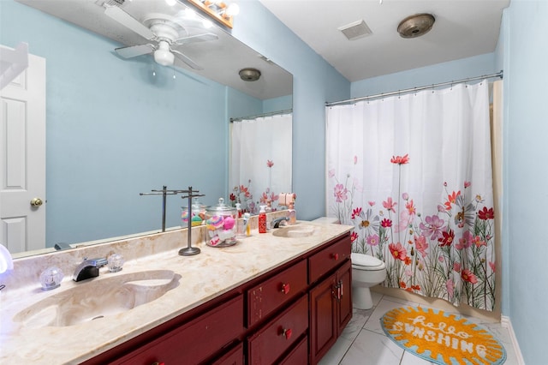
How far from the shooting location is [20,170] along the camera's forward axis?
85 centimetres

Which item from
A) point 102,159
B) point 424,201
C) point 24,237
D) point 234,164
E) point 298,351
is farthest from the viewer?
point 424,201

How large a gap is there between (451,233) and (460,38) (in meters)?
1.76

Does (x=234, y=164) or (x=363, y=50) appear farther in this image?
(x=363, y=50)

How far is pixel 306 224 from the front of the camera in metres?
2.01

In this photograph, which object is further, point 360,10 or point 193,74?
point 360,10

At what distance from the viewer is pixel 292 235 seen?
6.04 ft

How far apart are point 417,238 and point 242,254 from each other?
178 cm

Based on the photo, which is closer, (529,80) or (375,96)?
(529,80)

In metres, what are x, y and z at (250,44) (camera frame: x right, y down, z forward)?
(-0.17, -0.98, 1.80)

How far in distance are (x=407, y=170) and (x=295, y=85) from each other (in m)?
1.27

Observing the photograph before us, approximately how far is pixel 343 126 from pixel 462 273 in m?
1.66

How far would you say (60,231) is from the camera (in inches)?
37.5

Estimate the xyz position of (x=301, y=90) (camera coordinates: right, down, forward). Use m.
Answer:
(0.25, -0.83, 2.31)

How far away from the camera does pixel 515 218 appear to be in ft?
5.62

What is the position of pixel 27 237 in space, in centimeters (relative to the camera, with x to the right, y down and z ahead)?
(-85, 19, 88)

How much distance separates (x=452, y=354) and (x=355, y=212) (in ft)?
4.13

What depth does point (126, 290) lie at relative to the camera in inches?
36.7

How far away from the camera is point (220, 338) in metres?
0.83

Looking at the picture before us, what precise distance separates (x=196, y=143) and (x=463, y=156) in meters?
2.07

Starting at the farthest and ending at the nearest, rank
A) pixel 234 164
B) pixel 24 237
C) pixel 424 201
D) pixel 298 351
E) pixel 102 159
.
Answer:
pixel 424 201 > pixel 234 164 > pixel 298 351 > pixel 102 159 > pixel 24 237

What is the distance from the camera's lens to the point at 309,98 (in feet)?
7.93

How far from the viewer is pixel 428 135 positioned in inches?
87.4
